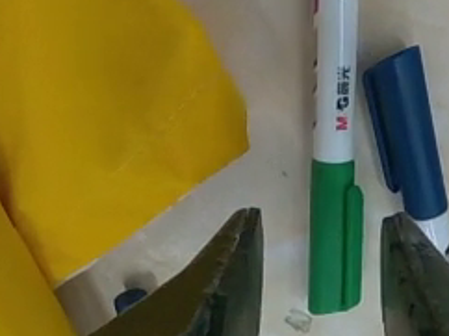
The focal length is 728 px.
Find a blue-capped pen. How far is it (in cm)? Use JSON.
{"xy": [403, 123], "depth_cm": 17.1}
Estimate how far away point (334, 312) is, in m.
0.196
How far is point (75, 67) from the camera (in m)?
0.154
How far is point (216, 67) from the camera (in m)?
0.155
